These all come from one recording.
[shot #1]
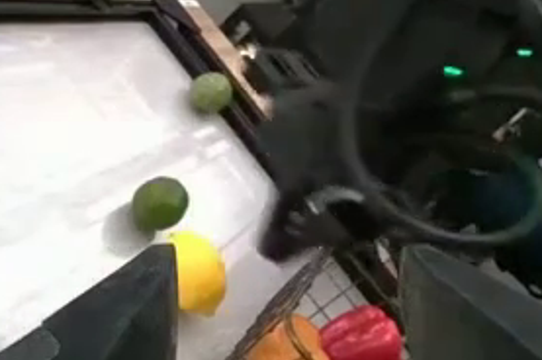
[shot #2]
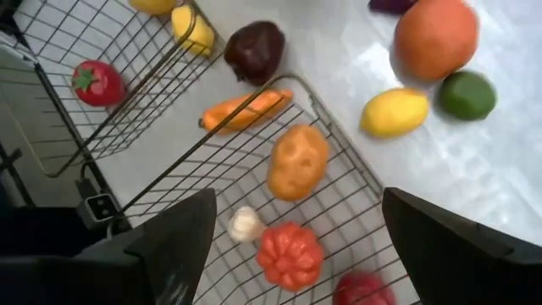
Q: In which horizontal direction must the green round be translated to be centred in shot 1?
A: Right.
